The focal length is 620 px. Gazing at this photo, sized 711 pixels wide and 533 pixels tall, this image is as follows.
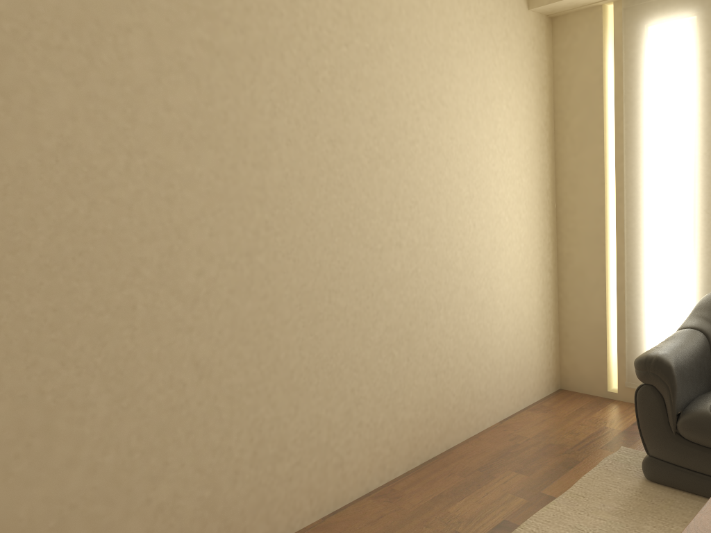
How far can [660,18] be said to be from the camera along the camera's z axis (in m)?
3.66

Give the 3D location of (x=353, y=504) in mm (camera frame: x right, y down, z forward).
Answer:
(-8, 1165, 3007)

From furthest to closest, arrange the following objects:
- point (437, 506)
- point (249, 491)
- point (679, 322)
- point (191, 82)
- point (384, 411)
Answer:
1. point (679, 322)
2. point (384, 411)
3. point (437, 506)
4. point (249, 491)
5. point (191, 82)

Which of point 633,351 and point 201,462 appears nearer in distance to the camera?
point 201,462

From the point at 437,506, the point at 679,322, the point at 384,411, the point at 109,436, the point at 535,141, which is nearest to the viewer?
the point at 109,436

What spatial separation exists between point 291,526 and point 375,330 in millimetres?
994

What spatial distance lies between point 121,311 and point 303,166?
1011 mm

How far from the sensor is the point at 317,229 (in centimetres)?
281

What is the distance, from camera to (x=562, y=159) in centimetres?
424

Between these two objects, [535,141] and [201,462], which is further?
[535,141]

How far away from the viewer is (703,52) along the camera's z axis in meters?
3.52

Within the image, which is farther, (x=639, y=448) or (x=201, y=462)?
(x=639, y=448)

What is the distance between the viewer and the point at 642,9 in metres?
3.73

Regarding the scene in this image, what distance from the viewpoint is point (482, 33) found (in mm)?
3620

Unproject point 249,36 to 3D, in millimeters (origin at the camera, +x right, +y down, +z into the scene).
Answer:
(-431, -938, 2509)

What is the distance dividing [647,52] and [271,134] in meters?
2.52

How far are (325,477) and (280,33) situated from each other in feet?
6.62

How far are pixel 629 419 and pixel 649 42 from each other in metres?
2.31

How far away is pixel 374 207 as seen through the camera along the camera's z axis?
3.06 m

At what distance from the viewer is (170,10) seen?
7.44ft

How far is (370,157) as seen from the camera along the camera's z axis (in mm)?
3022

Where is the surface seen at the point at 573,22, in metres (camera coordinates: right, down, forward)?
(1.44, -1.61, 4.06)

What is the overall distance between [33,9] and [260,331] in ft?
4.65
